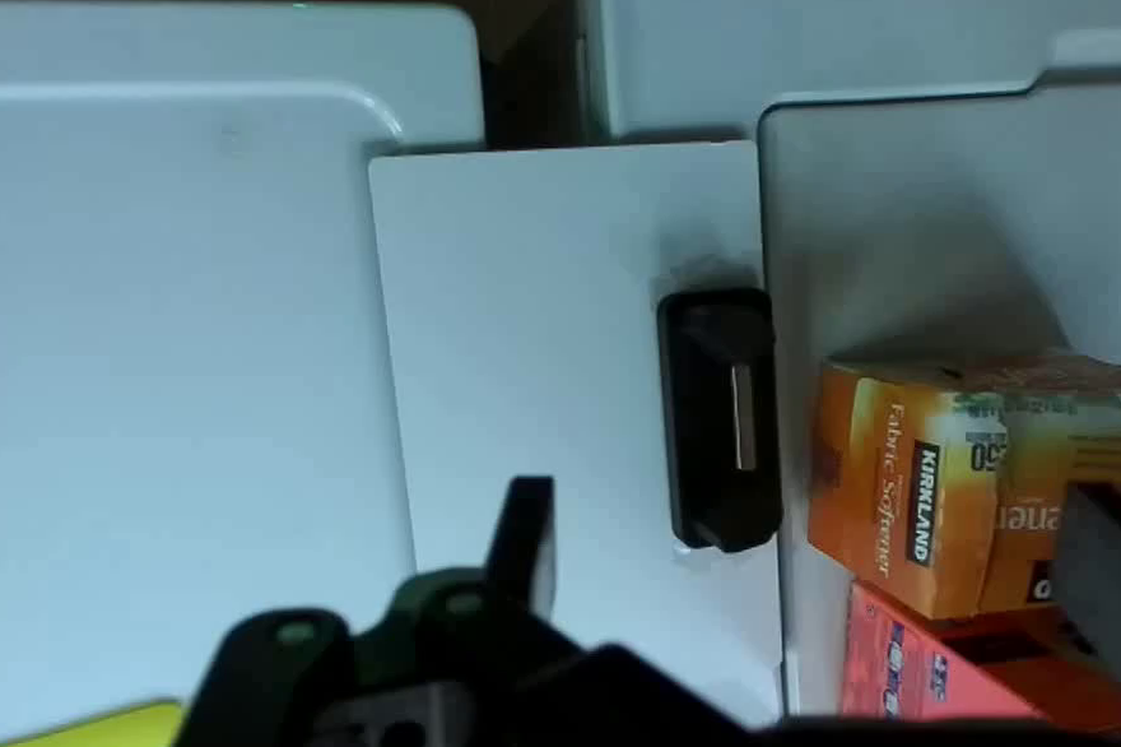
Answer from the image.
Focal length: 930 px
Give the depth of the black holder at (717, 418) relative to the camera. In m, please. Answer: 0.496 m
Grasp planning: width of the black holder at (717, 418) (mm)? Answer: 60 mm
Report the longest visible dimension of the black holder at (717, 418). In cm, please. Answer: 13.6 cm
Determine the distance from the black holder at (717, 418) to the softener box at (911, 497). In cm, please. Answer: 10.8 cm
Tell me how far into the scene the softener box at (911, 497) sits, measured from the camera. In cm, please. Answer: 44.2 cm
